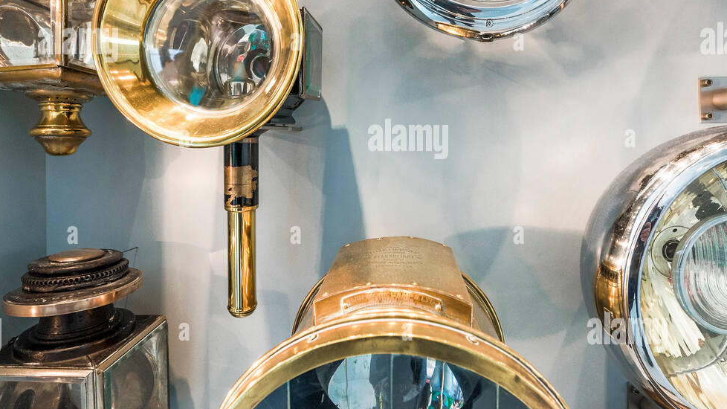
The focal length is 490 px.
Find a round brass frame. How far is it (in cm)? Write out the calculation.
Pixel: (397, 340)
Endpoints: (246, 372), (556, 392)
Size in pixels = √((556 - 246)² + (392 - 372)²) = 311 px
Actual size ≈ 22.1 cm
Depth = focal length × actual size / size in pixels = 490 × 22.1 / 311 = 34.8 cm
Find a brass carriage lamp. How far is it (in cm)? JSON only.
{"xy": [40, 18], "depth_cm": 49.0}
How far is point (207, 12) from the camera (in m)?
0.497
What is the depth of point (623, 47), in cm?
62.5
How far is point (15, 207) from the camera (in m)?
0.582
